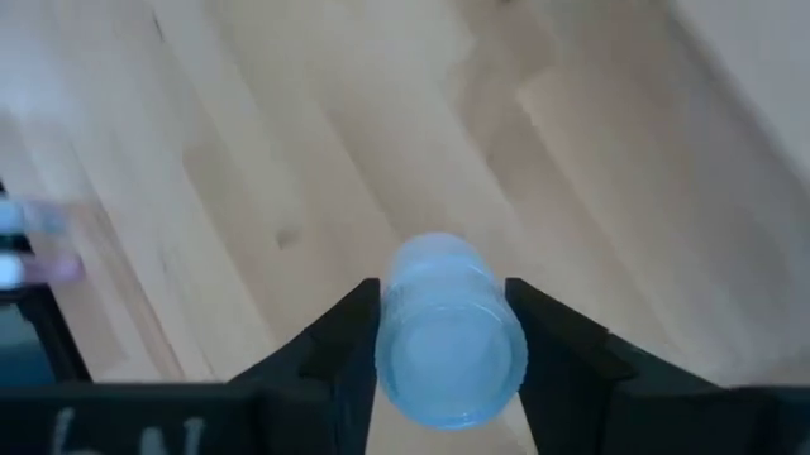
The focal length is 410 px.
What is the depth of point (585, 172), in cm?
31.6
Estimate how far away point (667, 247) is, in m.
0.302
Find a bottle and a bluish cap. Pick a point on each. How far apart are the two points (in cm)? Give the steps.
Bottle: at (387, 331), depth ~ 8.2 cm
Bluish cap: at (451, 340), depth ~ 8.1 cm
Gap across the image ~ 1.3 cm
Depth gap = 8.2 - 8.1 = 0.1 cm
Distance = sqrt(gap across the image**2 + depth gap**2) = sqrt(1.3**2 + 0.1**2) = 1.3 cm
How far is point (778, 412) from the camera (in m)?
0.036
